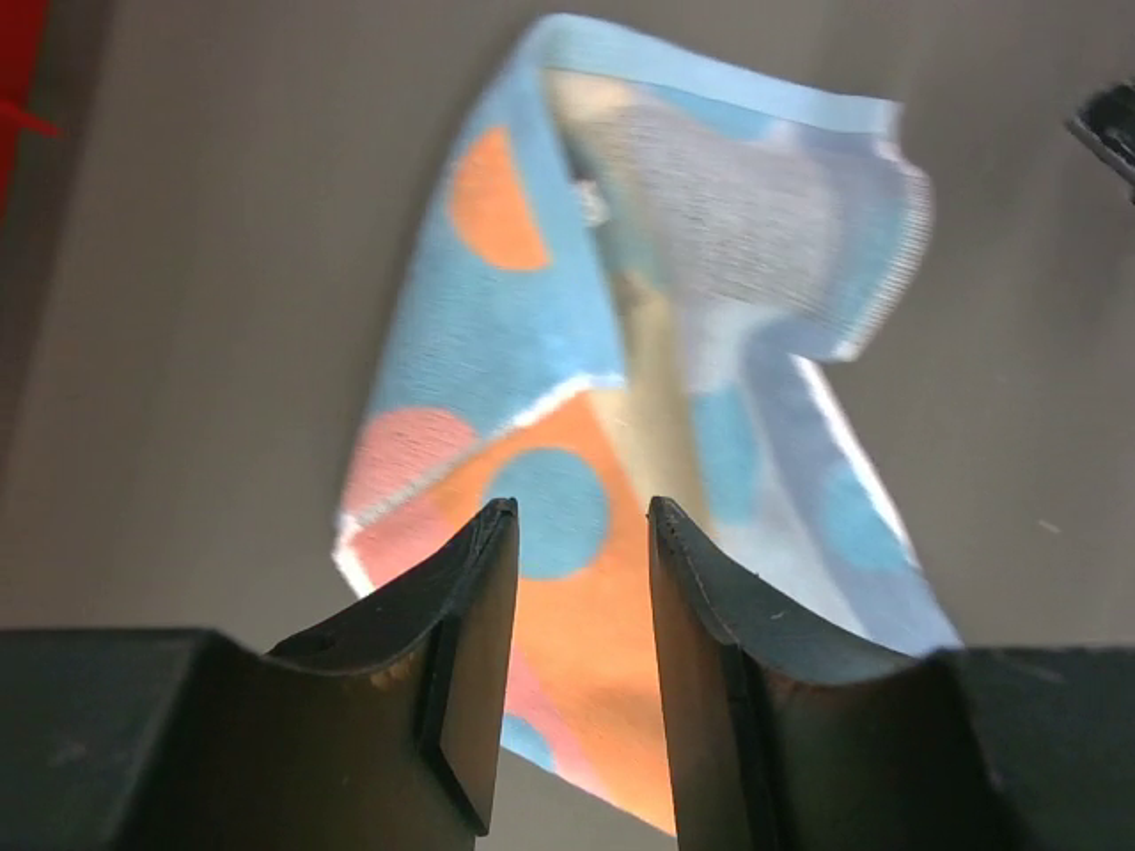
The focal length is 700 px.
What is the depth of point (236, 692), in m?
0.039
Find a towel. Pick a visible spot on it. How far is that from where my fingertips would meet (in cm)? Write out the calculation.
Where the fingertips would meet: pixel (581, 516), depth ≈ 14.9 cm
Towel: pixel (667, 229), depth ≈ 22.7 cm
Ahead = object depth - fingertip depth = 22.7 - 14.9 = 7.8 cm
Right of the fingertips ≈ 2.9 cm
Down from the fingertips ≈ -8.4 cm
Straight-line distance = sqrt(ahead^2 + right^2 + down^2) = sqrt(7.8^2 + 2.9^2 + (-8.4)^2) = 11.8 cm
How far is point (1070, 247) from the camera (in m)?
0.262
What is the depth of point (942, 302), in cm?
25.6
